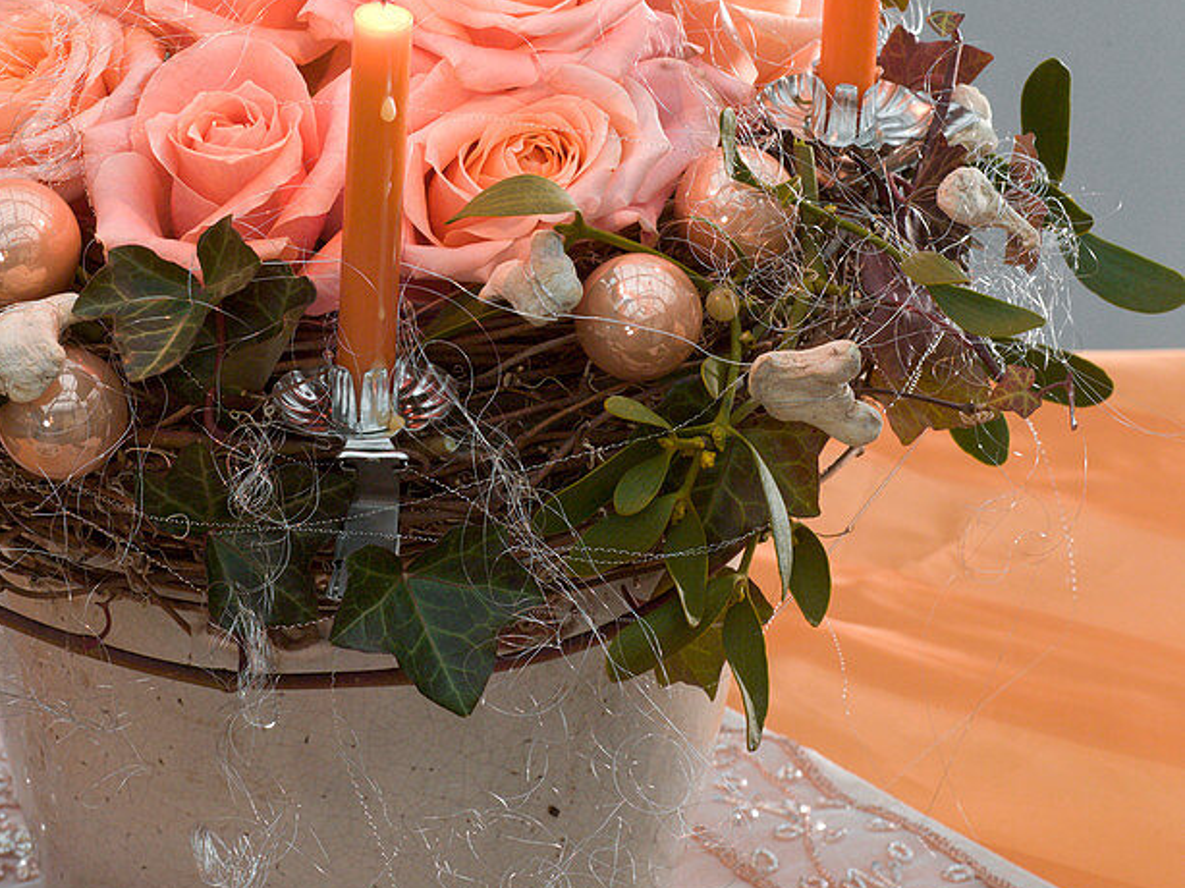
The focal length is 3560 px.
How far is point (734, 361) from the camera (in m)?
0.726
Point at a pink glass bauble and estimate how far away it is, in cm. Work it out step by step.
Position in the image: (66, 421)
Opposite edges: (18, 466), (116, 377)
Apparent size = √((116 - 18)² + (466 - 377)²) = 132 px
Actual size ≈ 2.7 cm
Depth = focal length × actual size / apparent size = 3560 × 2.7 / 132 = 72.8 cm
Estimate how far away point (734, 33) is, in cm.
80.3
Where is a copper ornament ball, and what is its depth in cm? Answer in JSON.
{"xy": [14, 242], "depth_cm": 73.2}
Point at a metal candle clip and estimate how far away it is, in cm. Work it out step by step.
Position in the image: (363, 443)
Opposite edges: (334, 601), (373, 367)
Apparent size = √((373 - 334)² + (601 - 367)²) = 237 px
Actual size ≈ 4.8 cm
Depth = focal length × actual size / apparent size = 3560 × 4.8 / 237 = 72.1 cm
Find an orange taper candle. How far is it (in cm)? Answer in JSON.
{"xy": [377, 153], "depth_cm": 69.7}
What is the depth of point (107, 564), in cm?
75.2
